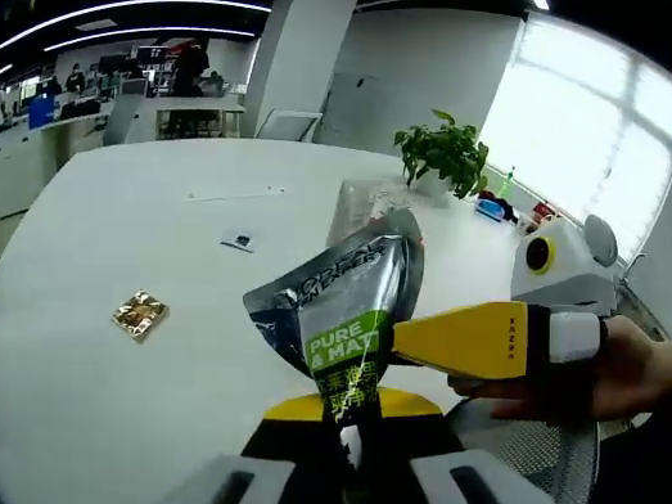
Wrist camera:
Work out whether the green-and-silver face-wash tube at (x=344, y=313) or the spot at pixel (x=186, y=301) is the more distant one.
The spot at pixel (x=186, y=301)

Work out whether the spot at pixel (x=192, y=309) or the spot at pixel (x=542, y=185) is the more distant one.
The spot at pixel (x=542, y=185)

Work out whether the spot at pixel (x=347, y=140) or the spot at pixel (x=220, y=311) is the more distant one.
The spot at pixel (x=347, y=140)

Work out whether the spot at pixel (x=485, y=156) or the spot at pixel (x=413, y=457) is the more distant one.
The spot at pixel (x=485, y=156)

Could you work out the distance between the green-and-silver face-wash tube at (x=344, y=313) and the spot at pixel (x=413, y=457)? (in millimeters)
64 mm

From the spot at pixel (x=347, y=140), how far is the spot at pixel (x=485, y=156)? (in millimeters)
2778 mm

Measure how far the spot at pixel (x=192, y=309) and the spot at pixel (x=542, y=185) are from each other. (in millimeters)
2483 mm

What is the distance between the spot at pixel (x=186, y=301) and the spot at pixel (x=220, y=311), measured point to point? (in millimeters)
50 mm

